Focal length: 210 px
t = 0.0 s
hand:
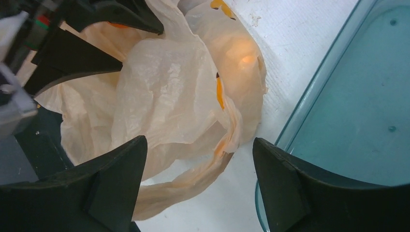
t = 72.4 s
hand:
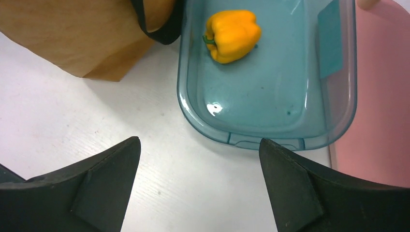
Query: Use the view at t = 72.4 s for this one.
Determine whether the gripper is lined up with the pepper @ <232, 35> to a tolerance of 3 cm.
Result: nope
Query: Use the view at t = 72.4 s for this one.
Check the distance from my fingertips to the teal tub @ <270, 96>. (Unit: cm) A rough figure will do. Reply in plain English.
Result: I'd put it at 26 cm.
